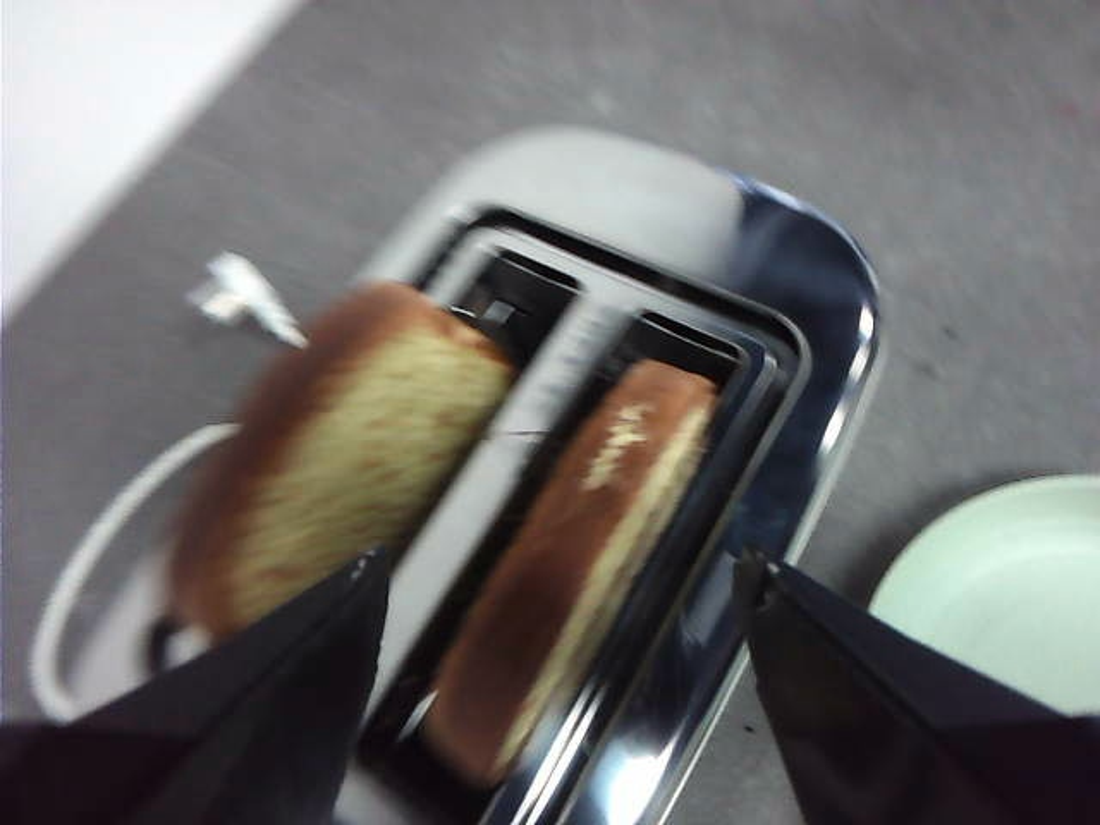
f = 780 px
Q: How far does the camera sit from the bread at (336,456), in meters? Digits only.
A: 0.206
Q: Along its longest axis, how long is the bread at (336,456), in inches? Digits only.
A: 4.1
